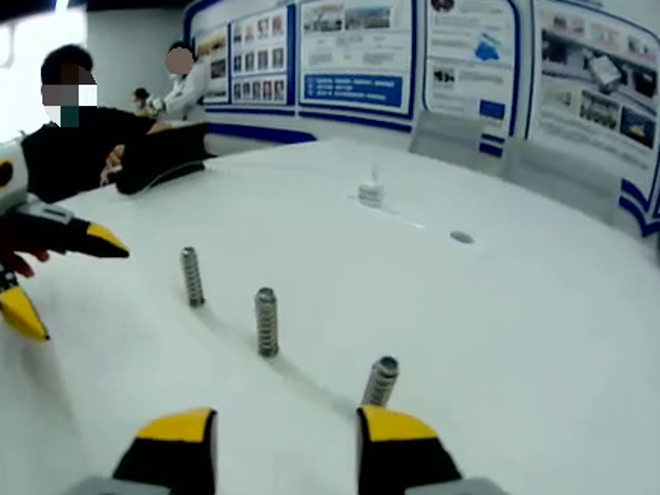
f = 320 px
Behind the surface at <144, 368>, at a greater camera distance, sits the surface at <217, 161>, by twenty-four inches.
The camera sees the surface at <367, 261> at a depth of fifteen inches.
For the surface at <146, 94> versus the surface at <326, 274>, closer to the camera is the surface at <326, 274>.
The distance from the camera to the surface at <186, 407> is seven inches.
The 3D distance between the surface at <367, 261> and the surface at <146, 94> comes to one hundred forty-one inches.
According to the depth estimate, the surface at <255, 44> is one hundred fifteen inches from the camera.
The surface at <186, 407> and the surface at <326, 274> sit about eight inches from each other.
